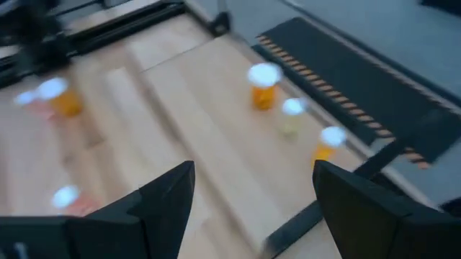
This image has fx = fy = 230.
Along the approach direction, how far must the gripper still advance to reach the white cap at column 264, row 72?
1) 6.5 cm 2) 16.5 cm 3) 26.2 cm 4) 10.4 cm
3) 26.2 cm

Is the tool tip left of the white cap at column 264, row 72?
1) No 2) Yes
2) Yes

